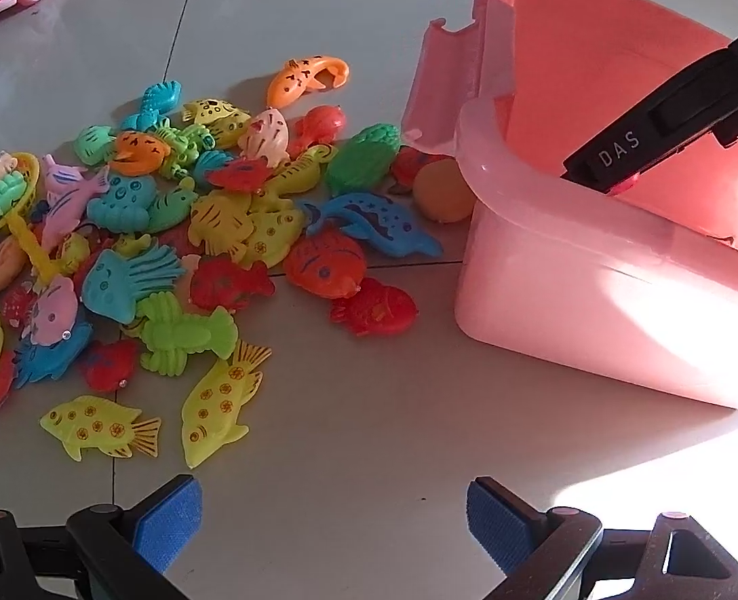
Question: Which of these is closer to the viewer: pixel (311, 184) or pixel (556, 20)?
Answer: pixel (556, 20)

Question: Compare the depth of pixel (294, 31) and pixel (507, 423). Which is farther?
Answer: pixel (294, 31)

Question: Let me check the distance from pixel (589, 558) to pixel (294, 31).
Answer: about 47.9 cm

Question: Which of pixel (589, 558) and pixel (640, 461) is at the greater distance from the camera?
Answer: pixel (640, 461)

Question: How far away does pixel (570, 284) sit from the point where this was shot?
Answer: about 20.0 cm

